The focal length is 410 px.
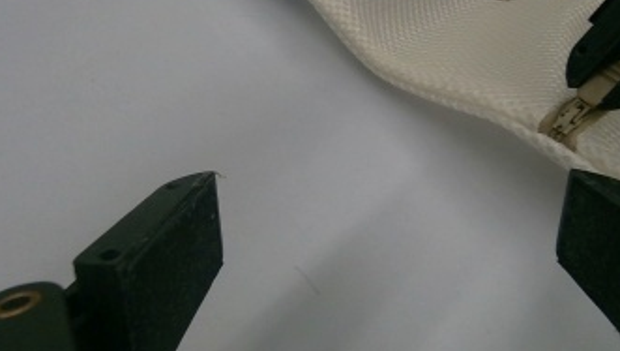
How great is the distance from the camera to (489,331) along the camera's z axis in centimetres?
15.1

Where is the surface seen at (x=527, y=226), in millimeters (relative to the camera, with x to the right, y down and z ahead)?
(92, 21, 165)

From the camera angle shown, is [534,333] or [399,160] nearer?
[534,333]

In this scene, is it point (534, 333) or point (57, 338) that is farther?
point (534, 333)

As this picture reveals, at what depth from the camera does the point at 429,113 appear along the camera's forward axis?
0.211 meters

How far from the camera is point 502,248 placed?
0.164 m

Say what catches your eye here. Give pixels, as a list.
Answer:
- zipper track (574, 111)

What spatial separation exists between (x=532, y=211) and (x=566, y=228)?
3.41 inches

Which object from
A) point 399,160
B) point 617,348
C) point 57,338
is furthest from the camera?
point 399,160

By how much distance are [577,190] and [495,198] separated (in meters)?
0.096

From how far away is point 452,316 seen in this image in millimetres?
159

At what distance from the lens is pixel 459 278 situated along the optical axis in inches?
6.50

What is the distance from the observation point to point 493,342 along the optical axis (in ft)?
0.488

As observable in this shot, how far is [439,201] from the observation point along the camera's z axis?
185mm

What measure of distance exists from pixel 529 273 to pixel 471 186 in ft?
0.149

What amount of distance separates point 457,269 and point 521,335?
34 mm

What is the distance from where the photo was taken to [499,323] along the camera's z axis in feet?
0.495

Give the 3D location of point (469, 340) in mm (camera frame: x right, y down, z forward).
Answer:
(61, 63, 152)
